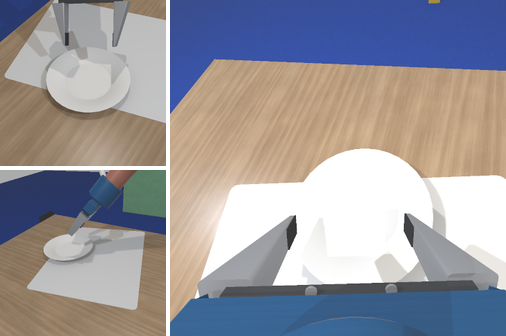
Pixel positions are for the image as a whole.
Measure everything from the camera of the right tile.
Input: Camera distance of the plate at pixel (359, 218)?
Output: 9.2 in
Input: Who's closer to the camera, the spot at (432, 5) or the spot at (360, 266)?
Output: the spot at (360, 266)
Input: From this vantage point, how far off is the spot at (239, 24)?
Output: 82.2 in
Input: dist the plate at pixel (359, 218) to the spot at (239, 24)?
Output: 98.8 in
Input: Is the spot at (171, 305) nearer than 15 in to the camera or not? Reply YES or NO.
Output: YES
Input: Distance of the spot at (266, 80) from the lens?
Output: 15.6 in
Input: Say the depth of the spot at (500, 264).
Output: 7.1 in
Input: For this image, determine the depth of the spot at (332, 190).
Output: 10.1 in
